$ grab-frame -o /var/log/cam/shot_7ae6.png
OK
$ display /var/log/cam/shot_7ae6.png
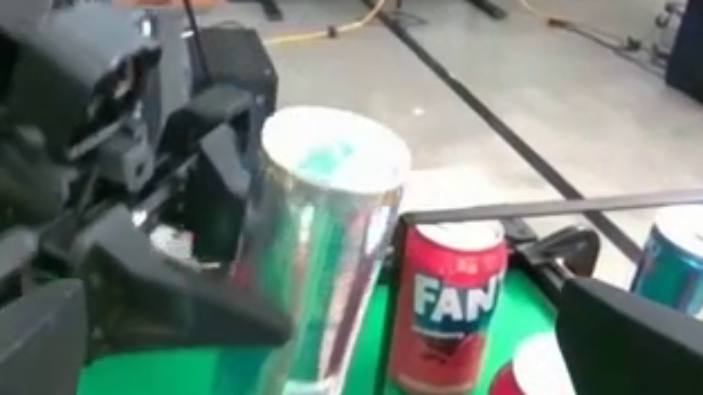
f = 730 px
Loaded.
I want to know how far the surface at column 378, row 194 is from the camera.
0.24 m
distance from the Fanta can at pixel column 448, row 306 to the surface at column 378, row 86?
2.93 m
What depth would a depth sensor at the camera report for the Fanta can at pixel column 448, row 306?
0.46 m
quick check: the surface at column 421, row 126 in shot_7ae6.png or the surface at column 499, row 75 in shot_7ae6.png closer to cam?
the surface at column 421, row 126 in shot_7ae6.png
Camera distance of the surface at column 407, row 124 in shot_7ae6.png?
2.99 m
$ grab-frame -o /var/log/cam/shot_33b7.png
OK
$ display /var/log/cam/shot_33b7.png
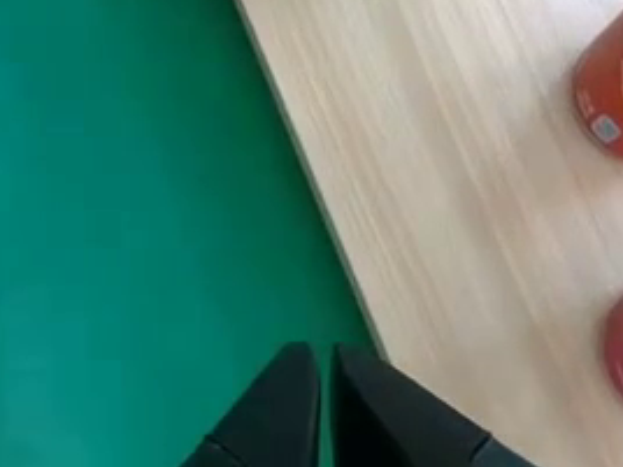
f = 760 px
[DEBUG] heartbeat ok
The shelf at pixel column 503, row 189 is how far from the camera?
0.33 m
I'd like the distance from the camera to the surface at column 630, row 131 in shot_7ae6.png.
3.12 m
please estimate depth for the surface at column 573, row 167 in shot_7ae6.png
2.78 m
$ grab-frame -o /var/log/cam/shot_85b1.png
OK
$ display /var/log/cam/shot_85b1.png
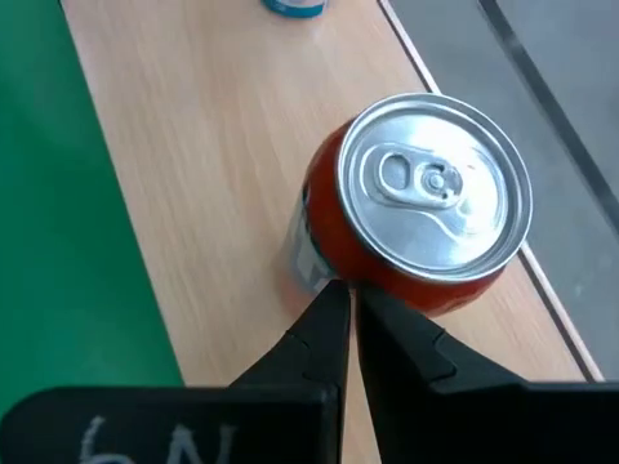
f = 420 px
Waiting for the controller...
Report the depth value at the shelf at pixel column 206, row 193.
0.23 m
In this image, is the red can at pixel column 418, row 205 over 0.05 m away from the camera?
yes
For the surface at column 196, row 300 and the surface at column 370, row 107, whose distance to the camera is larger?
the surface at column 196, row 300
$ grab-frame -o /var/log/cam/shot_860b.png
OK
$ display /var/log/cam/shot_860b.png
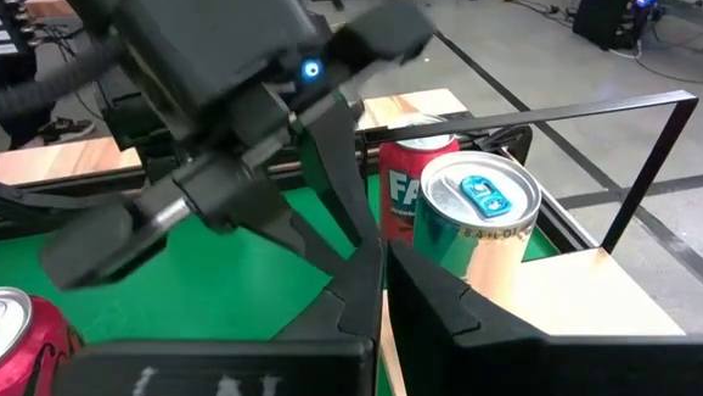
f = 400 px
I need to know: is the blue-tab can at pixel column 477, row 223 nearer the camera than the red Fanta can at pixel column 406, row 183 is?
yes
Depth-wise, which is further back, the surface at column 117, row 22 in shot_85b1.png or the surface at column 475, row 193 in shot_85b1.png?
the surface at column 117, row 22 in shot_85b1.png
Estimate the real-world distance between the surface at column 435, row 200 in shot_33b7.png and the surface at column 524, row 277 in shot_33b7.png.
0.05 m
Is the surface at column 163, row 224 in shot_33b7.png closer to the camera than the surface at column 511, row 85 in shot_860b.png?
yes
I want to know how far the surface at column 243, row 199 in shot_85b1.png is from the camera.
0.23 m
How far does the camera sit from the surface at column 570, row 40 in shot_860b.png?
2.99 m
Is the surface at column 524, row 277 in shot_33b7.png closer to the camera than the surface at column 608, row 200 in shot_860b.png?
yes
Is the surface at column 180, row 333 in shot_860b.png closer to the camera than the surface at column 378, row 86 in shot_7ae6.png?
yes
